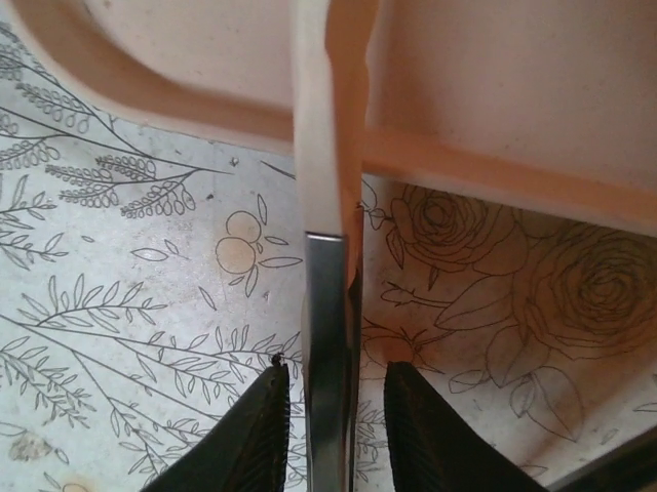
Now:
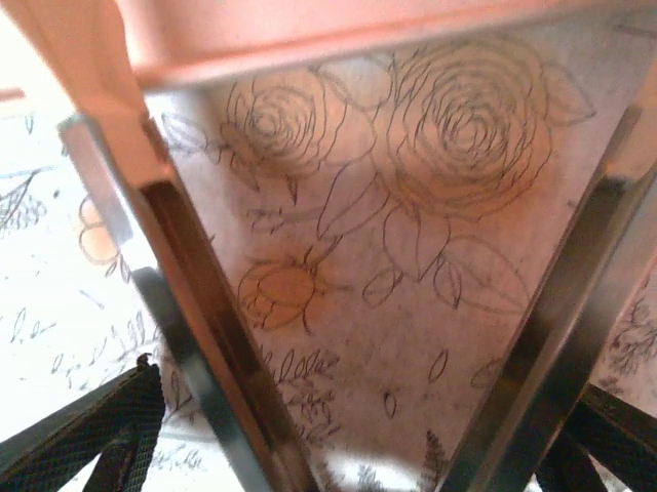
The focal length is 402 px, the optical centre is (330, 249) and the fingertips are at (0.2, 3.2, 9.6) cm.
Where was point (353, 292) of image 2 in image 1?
[443, 376]
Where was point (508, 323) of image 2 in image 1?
[554, 443]
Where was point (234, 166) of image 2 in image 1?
[390, 238]
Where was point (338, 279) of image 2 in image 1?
[435, 362]
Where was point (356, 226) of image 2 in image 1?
[472, 327]
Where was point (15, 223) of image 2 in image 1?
[161, 207]
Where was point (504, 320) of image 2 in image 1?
[552, 439]
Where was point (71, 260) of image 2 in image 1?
[201, 259]
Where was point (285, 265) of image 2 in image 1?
[396, 335]
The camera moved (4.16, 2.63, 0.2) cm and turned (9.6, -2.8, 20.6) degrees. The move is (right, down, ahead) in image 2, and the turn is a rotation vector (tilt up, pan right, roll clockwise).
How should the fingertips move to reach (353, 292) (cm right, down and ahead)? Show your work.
In image 1: (443, 376)
Lens distortion: small
Without the rotation = (443, 376) rotated by (-9.6, 2.8, -20.6) degrees = (525, 399)
Shift in x = 525 - 353 = 172 px
Pixels from centre = 525 - 330 = 195 px
Depth = (focal length * move right - pixels from centre * move ahead) / shift = (402 * 4.16 - 195 * 0.2) / 172 = (1672.32 - 39) / 172 = 1633.32 / 172 = 9.5 cm
Right of the camera = (x - centre x) * depth / focal length = (353 - 330) * 9.5 / 402 = 0.5 cm
Down from the camera = (y - centre y) * depth / focal length = (292 - 249) * 9.5 / 402 = 1.0 cm
From the fingertips = (right, down, depth) - fingertips = (0.5, 1.0, 9.5) - (0.2, 3.2, 9.6) = (0.3, -2.2, -0.1) cm
Between the fingers? no
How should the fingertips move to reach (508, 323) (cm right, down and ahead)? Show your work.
In image 1: (554, 443)
Lens distortion: small
Without the rotation = (554, 443) rotated by (-9.6, 2.8, -20.6) degrees = (675, 430)
Shift in x = 675 - 508 = 167 px
Pixels from centre = 675 - 330 = 345 px
Depth = (focal length * move right - pixels from centre * move ahead) / shift = (402 * 4.16 - 345 * 0.2) / 167 = (1672.32 - 69) / 167 = 1603.32 / 167 = 9.6 cm
Right of the camera = (x - centre x) * depth / focal length = (508 - 330) * 9.6 / 402 = 4.3 cm
Down from the camera = (y - centre y) * depth / focal length = (323 - 249) * 9.6 / 402 = 1.8 cm
From the fingertips = (right, down, depth) - fingertips = (4.3, 1.8, 9.6) - (0.2, 3.2, 9.6) = (4.1, -1.4, 0.0) cm
Between the fingers? maybe
